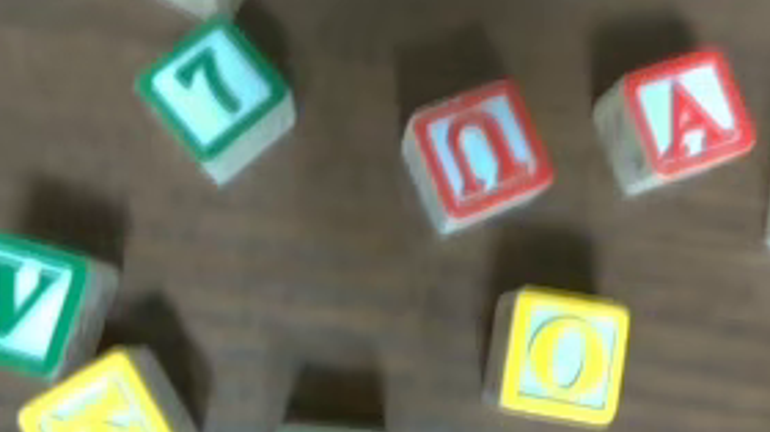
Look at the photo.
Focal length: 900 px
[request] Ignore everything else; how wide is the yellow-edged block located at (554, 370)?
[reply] 0.033m wide.
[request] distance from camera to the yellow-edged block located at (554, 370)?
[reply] It's 0.225m away.
